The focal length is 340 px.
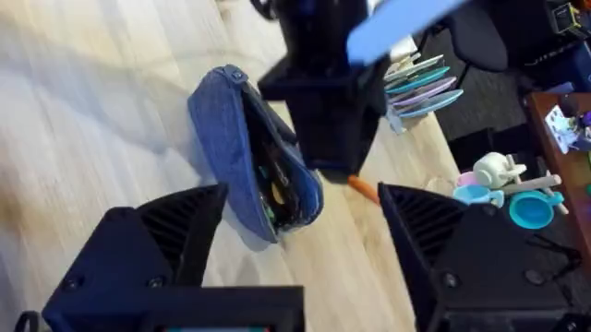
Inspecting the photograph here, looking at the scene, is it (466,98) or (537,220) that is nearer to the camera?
(537,220)

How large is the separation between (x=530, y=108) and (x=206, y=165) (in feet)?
4.57

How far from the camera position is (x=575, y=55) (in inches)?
111.30

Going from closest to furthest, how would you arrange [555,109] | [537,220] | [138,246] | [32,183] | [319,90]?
[138,246] < [319,90] < [32,183] < [537,220] < [555,109]

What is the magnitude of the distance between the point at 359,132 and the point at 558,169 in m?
1.41

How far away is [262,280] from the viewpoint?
0.45 metres

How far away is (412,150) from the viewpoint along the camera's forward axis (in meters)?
0.66

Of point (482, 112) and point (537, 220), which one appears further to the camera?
point (482, 112)

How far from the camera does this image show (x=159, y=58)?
0.45 m

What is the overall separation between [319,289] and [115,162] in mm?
316

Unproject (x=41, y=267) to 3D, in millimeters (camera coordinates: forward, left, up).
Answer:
(335, 257, -106)

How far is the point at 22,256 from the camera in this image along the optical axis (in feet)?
1.08

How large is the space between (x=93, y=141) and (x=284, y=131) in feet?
0.72

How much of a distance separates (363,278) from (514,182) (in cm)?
28.8

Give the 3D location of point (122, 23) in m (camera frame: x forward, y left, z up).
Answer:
(0.435, 0.228, 0.178)

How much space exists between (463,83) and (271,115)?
8.192ft

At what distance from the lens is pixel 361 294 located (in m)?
0.52

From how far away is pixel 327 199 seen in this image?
530 mm

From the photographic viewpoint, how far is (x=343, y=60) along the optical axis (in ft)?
0.65

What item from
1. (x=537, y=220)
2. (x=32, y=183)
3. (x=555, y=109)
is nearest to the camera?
(x=32, y=183)

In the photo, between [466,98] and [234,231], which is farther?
[466,98]

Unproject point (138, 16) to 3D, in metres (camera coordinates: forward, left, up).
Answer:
(0.447, 0.214, 0.193)

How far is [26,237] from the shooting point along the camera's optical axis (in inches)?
13.21
